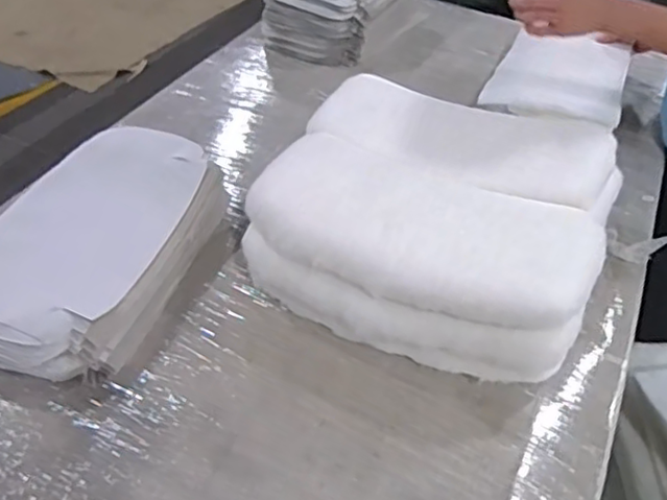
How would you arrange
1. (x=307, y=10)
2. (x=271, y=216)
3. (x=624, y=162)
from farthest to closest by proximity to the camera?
(x=307, y=10) > (x=624, y=162) > (x=271, y=216)

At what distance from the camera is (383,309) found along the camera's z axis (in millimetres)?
866

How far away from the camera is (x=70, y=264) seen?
0.929m

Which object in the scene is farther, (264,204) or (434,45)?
(434,45)

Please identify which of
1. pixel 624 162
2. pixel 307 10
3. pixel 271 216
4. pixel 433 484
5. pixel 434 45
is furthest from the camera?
pixel 434 45

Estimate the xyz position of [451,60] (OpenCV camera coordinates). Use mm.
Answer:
(287, -467, 1603)

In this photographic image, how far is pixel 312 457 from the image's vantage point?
80.3 cm

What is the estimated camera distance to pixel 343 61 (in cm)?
151.3

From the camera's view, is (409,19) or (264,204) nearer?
(264,204)

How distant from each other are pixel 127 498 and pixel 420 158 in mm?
617

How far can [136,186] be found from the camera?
1003 millimetres

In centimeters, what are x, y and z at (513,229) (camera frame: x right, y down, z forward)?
(23.3, -2.9, 87.1)

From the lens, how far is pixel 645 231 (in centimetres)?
116.1

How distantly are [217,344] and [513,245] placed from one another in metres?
0.417

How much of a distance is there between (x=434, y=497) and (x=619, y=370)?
357 mm

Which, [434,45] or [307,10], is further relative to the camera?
[434,45]

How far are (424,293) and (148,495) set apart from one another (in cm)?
40.8

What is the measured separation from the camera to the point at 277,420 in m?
0.836

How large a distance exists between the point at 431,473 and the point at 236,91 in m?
0.961

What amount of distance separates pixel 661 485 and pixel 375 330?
694 mm

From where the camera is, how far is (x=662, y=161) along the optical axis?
52.04 inches

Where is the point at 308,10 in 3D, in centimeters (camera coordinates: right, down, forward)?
(-5.7, -54.1, 144.8)

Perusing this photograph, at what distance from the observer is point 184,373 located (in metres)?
0.876
